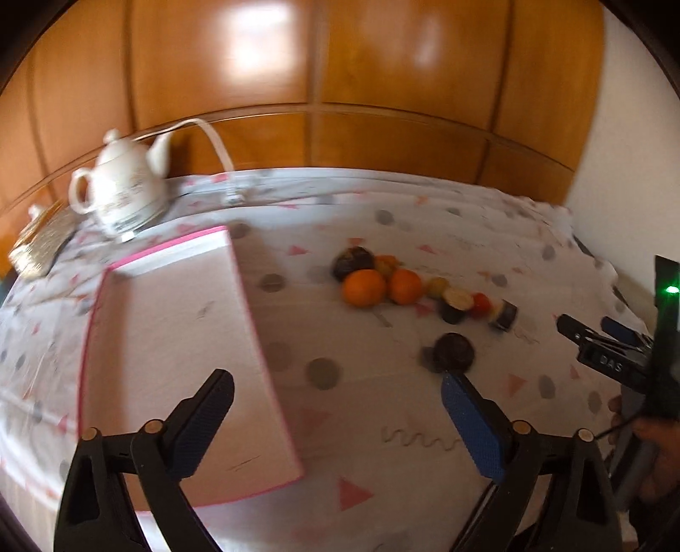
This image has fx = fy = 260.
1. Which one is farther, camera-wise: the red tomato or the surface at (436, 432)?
red tomato
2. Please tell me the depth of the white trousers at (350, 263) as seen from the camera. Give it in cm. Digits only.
Not in this picture.
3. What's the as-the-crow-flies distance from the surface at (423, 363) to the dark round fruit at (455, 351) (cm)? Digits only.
3.2
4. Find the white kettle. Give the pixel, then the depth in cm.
(123, 195), 29.2 centimetres
